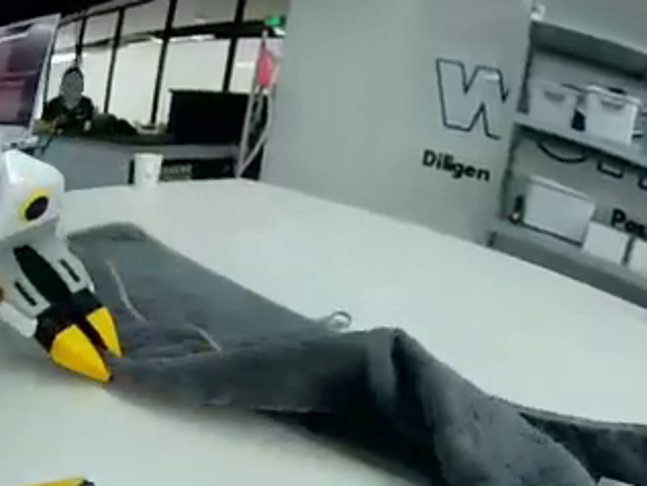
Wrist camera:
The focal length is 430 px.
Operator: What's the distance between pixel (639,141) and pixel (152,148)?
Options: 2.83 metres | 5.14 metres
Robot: 2.83 metres
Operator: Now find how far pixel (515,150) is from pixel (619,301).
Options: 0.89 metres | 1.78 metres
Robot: 1.78 metres
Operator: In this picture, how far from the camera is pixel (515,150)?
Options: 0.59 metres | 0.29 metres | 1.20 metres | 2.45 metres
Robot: 2.45 metres
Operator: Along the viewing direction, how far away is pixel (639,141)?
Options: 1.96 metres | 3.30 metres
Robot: 1.96 metres
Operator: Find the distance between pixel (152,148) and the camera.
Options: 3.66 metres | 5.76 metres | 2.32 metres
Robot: 2.32 metres
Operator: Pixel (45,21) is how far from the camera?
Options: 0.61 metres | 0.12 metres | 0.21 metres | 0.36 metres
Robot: 0.61 metres
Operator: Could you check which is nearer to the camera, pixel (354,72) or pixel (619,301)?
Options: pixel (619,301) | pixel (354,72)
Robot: pixel (619,301)
